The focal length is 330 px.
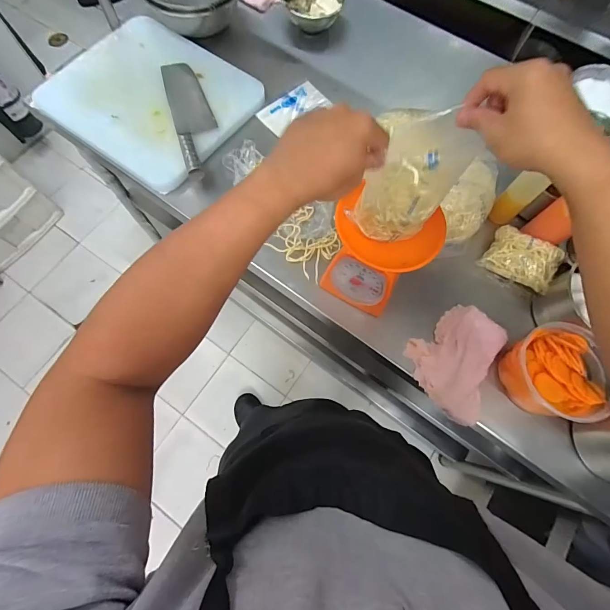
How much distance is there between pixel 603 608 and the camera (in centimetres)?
19.6

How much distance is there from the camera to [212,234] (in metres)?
0.261

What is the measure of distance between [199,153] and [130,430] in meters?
0.593

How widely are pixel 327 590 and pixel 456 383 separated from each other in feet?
1.437

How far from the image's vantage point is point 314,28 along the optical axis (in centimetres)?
83.7

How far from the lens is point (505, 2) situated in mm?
1367

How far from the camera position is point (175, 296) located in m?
0.264

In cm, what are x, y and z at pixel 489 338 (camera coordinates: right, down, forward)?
(31.7, 5.8, 58.2)

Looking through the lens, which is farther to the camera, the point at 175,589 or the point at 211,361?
the point at 211,361

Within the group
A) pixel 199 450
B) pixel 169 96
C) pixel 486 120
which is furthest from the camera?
pixel 199 450

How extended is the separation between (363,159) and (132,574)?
344mm

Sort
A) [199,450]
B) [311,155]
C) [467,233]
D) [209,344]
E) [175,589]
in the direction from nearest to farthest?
[175,589] < [311,155] < [467,233] < [199,450] < [209,344]

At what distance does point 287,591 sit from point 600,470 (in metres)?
0.582

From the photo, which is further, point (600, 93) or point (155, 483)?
point (155, 483)

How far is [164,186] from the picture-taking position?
66.9cm

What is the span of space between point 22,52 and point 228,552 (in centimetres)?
228.0

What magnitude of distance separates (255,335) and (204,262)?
1223 mm

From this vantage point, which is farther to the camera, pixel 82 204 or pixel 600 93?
pixel 82 204

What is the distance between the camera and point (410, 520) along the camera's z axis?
0.835ft

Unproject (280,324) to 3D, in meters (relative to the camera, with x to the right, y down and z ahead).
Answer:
(-0.102, 0.081, 1.374)

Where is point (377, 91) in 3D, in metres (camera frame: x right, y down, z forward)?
(0.188, -0.562, 0.883)

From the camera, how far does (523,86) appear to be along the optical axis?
0.291 metres

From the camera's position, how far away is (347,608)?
191mm
